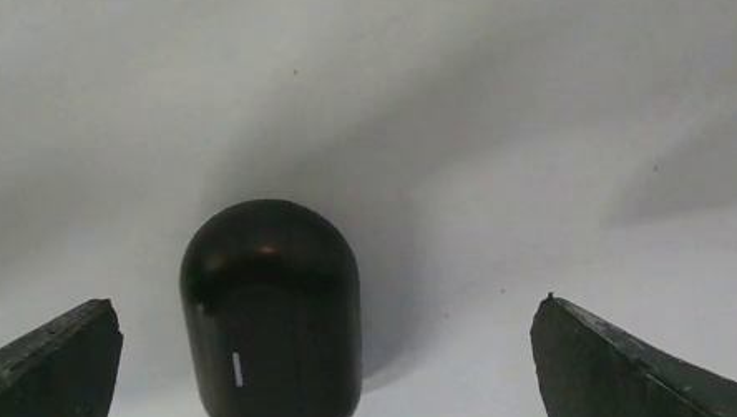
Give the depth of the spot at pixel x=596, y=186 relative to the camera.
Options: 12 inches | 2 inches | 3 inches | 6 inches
6 inches
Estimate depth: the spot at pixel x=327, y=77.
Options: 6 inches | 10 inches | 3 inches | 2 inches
6 inches
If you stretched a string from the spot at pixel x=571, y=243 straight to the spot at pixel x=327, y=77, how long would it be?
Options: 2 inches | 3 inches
3 inches
